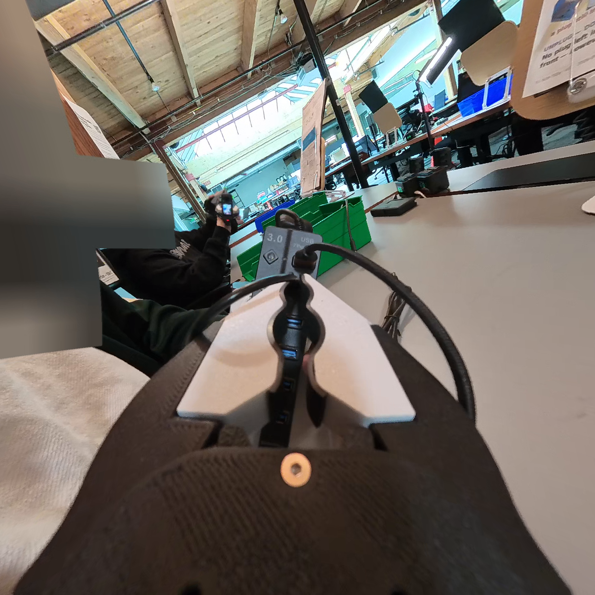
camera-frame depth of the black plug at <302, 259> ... 6 inches.
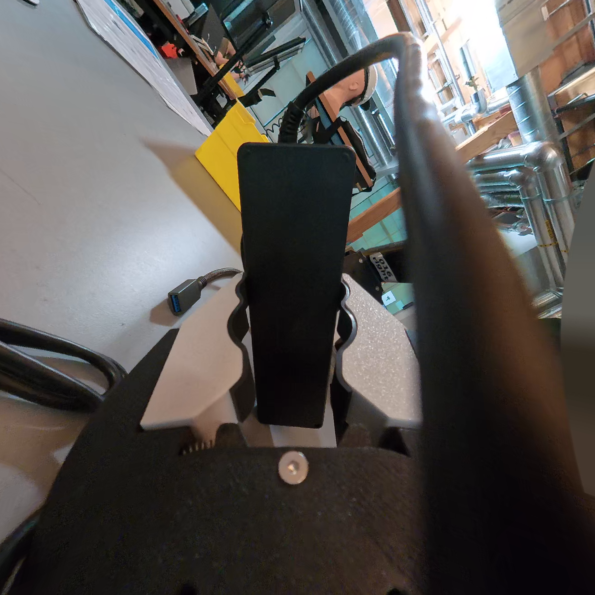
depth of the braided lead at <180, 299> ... 6 inches.
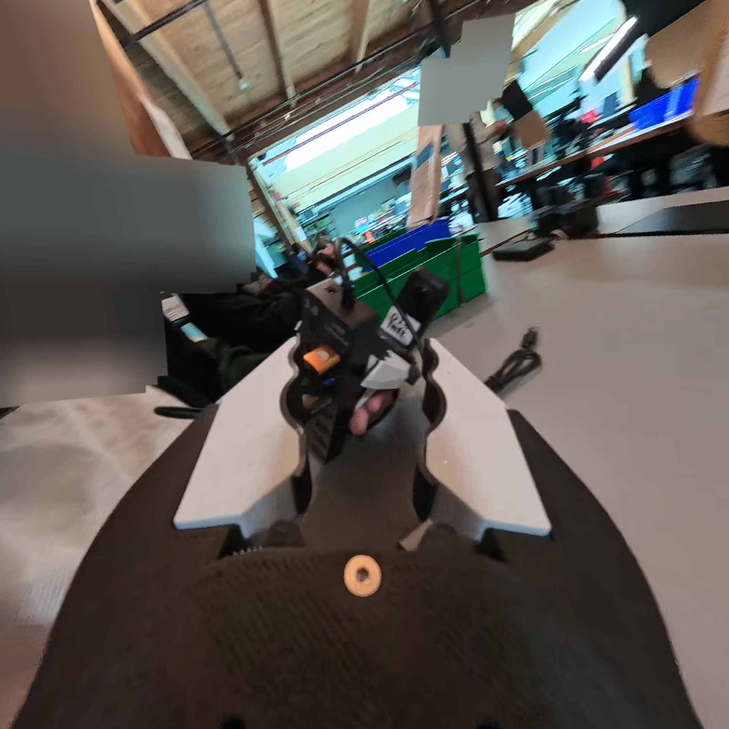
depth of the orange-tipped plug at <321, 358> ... 7 inches.
